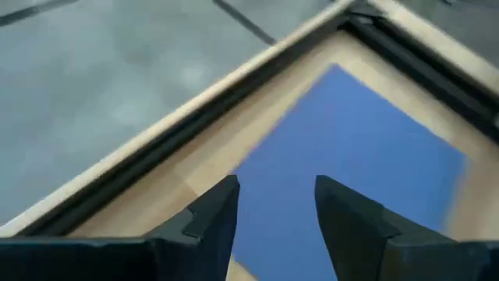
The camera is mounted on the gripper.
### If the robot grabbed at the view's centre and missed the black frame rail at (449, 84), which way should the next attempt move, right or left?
right

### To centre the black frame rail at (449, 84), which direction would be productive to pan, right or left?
right

